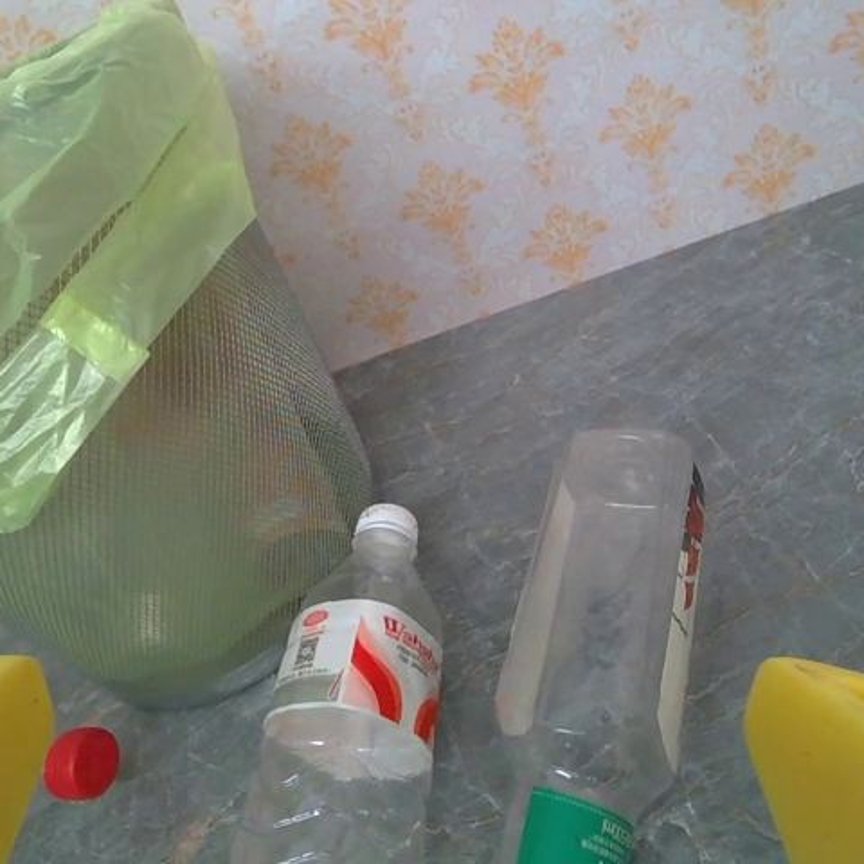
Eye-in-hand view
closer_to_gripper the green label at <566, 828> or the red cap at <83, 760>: the green label
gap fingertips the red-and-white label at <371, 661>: 19.4 centimetres
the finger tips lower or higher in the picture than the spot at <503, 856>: higher
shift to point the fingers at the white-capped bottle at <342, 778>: left: 1.9 centimetres, down: 14.9 centimetres
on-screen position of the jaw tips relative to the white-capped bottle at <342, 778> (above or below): above
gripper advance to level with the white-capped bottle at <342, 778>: 10.0 centimetres
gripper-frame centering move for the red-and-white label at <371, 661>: left: 1.0 centimetres, down: 13.3 centimetres
